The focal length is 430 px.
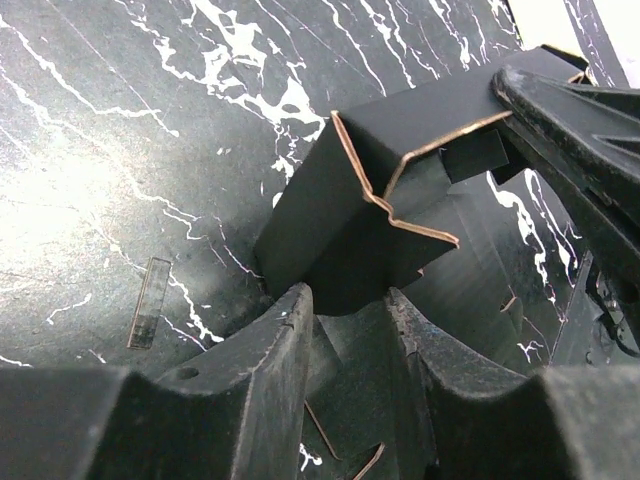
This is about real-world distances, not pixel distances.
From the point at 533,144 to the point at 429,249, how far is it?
0.165ft

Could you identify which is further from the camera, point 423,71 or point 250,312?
point 423,71

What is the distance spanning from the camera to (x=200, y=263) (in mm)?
160

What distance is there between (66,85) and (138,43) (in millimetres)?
31

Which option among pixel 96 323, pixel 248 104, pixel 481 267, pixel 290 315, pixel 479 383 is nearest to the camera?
pixel 479 383

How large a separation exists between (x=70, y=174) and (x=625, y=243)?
0.174 meters

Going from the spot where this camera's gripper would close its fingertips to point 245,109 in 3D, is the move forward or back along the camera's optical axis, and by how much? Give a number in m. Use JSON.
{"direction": "forward", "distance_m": 0.034}

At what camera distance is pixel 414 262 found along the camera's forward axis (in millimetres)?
134

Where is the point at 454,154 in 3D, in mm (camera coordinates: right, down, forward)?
(55, -35, 174)

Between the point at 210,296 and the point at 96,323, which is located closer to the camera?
the point at 96,323

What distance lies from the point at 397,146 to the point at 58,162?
10.5cm

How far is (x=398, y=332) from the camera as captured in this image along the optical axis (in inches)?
4.04

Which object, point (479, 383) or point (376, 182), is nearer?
point (479, 383)

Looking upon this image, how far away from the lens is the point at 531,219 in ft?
1.022

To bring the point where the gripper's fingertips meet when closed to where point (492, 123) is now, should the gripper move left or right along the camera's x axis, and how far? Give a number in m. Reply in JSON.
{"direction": "right", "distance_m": 0.049}

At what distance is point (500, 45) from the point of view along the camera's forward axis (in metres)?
0.330

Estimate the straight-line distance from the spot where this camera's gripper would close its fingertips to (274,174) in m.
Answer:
0.066

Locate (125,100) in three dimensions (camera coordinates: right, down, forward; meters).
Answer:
(-0.067, -0.048, 0.155)

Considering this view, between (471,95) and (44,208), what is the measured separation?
0.138m

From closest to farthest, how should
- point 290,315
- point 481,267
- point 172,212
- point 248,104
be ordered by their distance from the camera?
1. point 290,315
2. point 172,212
3. point 248,104
4. point 481,267

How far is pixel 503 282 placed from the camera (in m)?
0.275

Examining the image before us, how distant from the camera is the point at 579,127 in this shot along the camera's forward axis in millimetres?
130

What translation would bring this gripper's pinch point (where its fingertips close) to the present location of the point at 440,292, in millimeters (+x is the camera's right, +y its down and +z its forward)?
(58, 10, 86)

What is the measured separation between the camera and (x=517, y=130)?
0.138m

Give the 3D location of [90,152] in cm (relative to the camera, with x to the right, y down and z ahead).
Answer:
(-7.4, -2.8, 14.6)

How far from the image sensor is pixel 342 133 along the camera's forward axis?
0.120 m

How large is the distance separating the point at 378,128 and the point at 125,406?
0.333 ft
